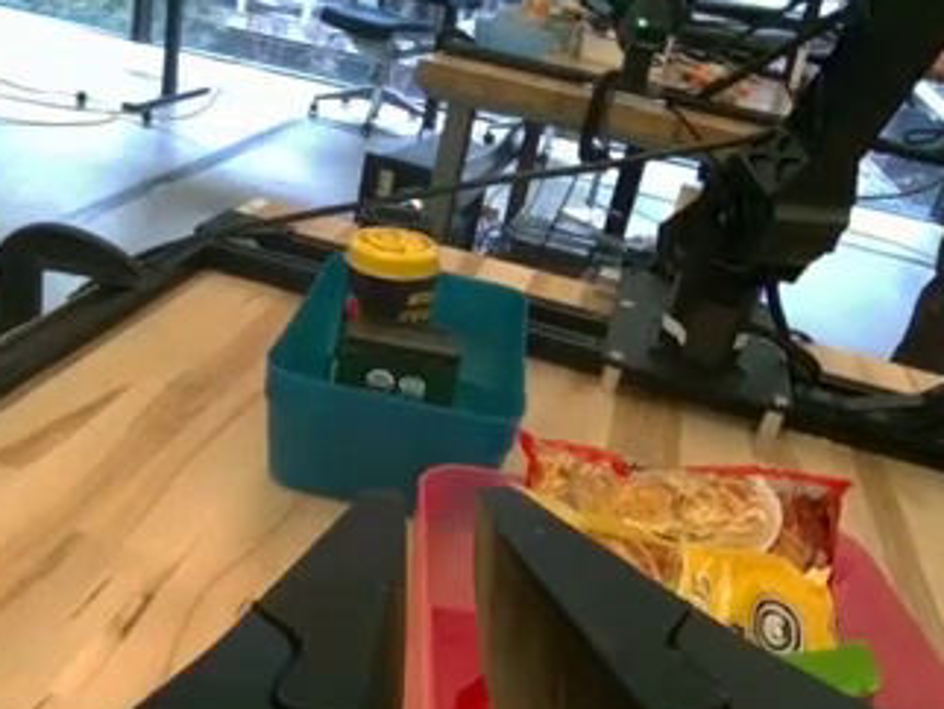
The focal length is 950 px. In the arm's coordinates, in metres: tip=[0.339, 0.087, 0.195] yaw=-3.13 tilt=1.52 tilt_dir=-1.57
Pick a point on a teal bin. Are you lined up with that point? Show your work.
Teal bin: pixel (353, 440)
Where the gripper would land if lowered straight down: below the picture
Error right in the picture ≈ 0.006 m
Error up in the picture ≈ 0.314 m
Picture right, in the arm's axes = (cos(yaw), sin(yaw)) = (cos(-3.13), sin(-3.13)) = (-1.000, -0.012)
Picture up, in the arm's axes = (-sin(yaw), cos(yaw)) = (0.012, -1.000)
Move = error right × picture right + error up × picture up = 0.006 × (-1.000, -0.012) + 0.314 × (0.012, -1.000) = (-0.002, -0.314) m
Target = tip + move = (0.339, 0.087) + (-0.002, -0.314) = (0.337, -0.227) m
Length of the move = √((-0.002)² + (-0.314)²) = 0.314 m
Lined up (within 0.02 m)? 0.314 ≥ 0.02, so no
